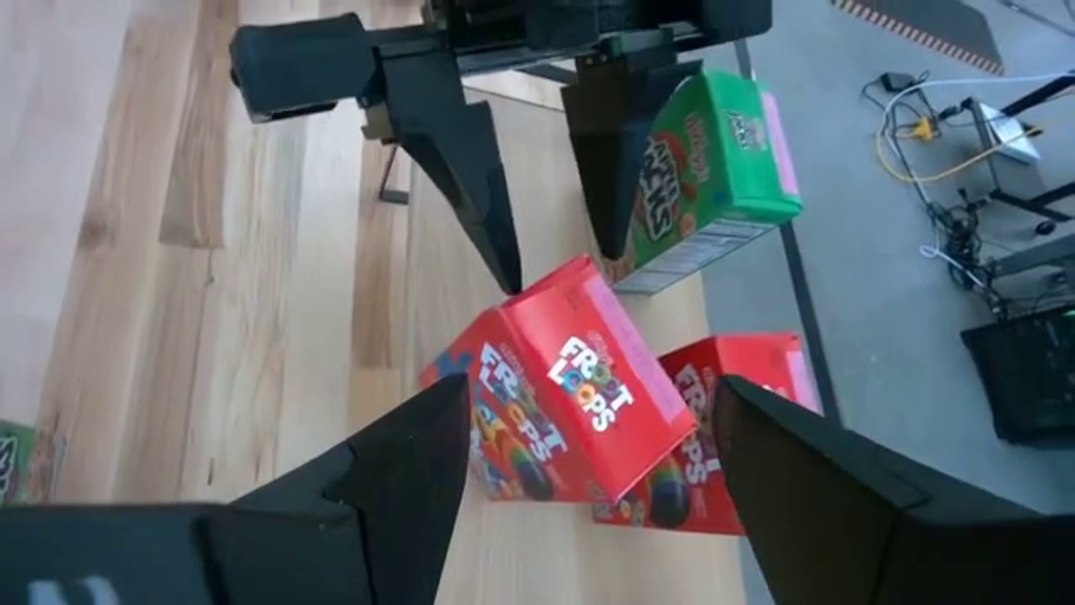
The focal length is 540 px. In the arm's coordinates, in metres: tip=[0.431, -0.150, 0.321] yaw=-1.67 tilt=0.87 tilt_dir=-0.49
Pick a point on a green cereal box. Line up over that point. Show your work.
Green cereal box: at (718, 187)
Spot straight below the gripper: (365, 509)
Gap right in the image: about 0.097 m
Gap up in the image: about 0.118 m
Image right, in the arm's axes = (cos(yaw), sin(yaw)) = (cos(-1.67), sin(-1.67)) = (-0.099, -0.995)
Image up, in the arm's axes = (-sin(yaw), cos(yaw)) = (0.995, -0.099)
Move = gap right * image right + gap up * image up = 0.097 * (-0.099, -0.995) + 0.118 * (0.995, -0.099) = (0.108, -0.108) m
Goal = tip + move = (0.431, -0.150) + (0.108, -0.108) = (0.539, -0.258) m
Length of the move = sqrt(0.108^2 + (-0.108)^2) = 0.153 m
Lined up to begin with (within 0.02 m)? 0.153 >= 0.02, so no
